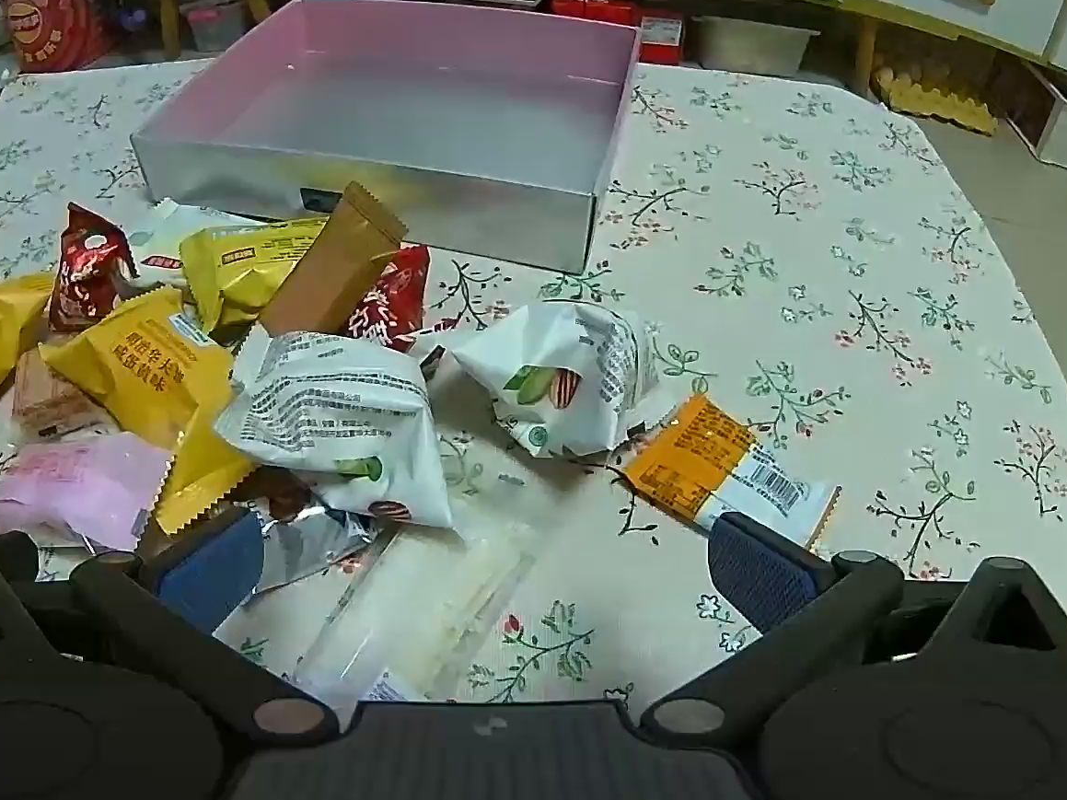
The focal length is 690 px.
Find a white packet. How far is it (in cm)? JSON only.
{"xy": [334, 410], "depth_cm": 19.9}
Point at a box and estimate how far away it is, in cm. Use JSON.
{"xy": [478, 119], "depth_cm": 40.5}
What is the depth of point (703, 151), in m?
0.392
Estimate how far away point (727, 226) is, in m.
0.346
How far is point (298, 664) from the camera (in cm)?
19.6
